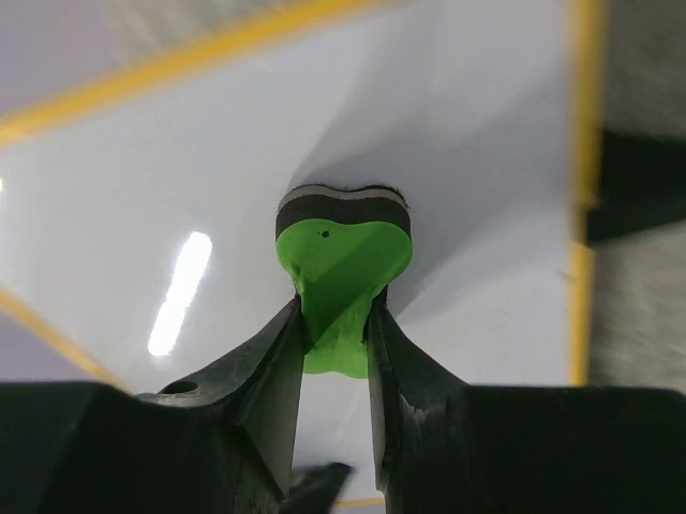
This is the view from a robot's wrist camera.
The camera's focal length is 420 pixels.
1. which one closer to camera, the spot at (x=527, y=314) or the spot at (x=479, y=368)? Answer in a sentence.
It's the spot at (x=527, y=314).
2. The spot at (x=87, y=280) is how far from the camera? Tell me briefly.
14.9 cm from the camera.
3. Going by depth from the camera, is the spot at (x=174, y=140) the nearer one relative to the spot at (x=324, y=436)? Yes or no?
yes
4. Estimate depth: the spot at (x=659, y=199). Answer in a sentence.
I'd estimate 10.4 cm.
5. What's the distance to the spot at (x=601, y=224) from the camera position? Tell me briefly.
About 11.6 cm from the camera.
